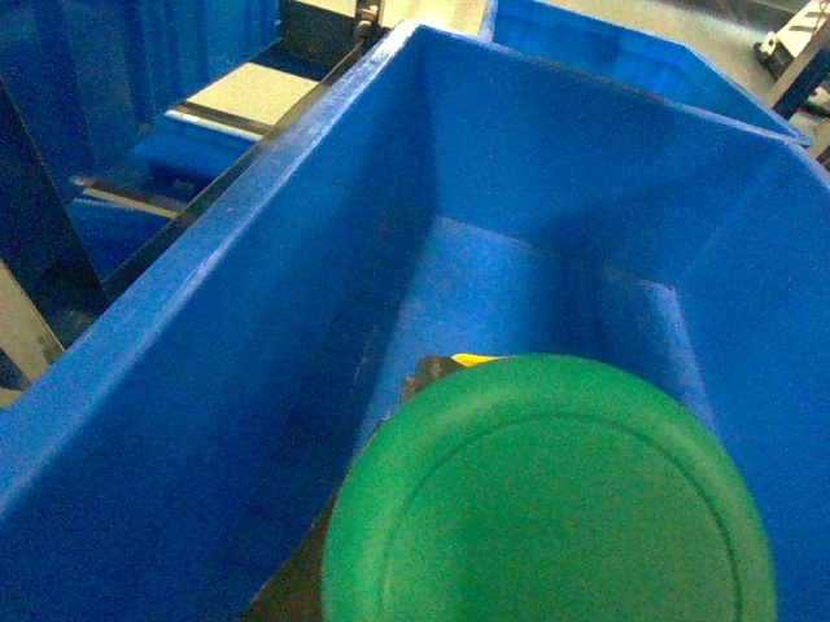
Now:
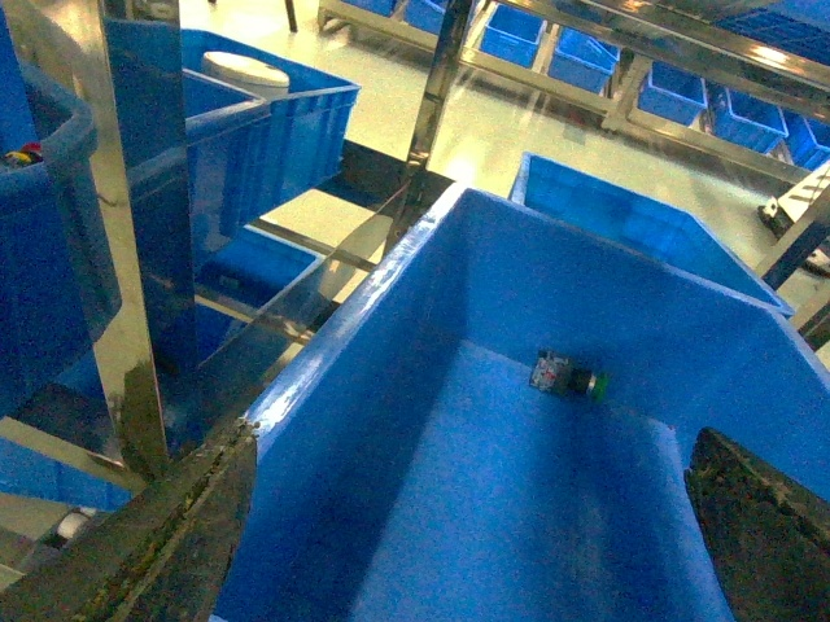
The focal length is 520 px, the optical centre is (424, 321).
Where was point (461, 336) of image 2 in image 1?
[435, 211]
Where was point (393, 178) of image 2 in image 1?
[343, 40]
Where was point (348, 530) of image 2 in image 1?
[318, 437]
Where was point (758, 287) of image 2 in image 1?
[768, 117]
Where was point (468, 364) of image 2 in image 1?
[445, 243]
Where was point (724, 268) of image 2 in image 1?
[727, 103]
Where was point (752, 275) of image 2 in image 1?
[761, 106]
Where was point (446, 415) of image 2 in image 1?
[422, 300]
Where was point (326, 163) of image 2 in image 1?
[261, 29]
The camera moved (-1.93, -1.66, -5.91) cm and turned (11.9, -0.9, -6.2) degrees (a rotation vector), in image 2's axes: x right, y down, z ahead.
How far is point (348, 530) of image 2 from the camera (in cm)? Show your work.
Same point in image 1: (318, 437)
Lens distortion: small
With the camera's turn undone = (318, 437) rotated by (-11.9, 0.9, 6.2) degrees = (301, 544)
Disparity in x = 301 - 348 = -47 px
Pixels from centre = 301 - 424 = -123 px
Depth = (focal length * move right - pixels from centre * move ahead) / disparity = (520 * (-1.93) - (-123) * (-5.91)) / (-47) = (-1003.6 - 726.93) / (-47) = -1730.53 / (-47) = 36.8 cm
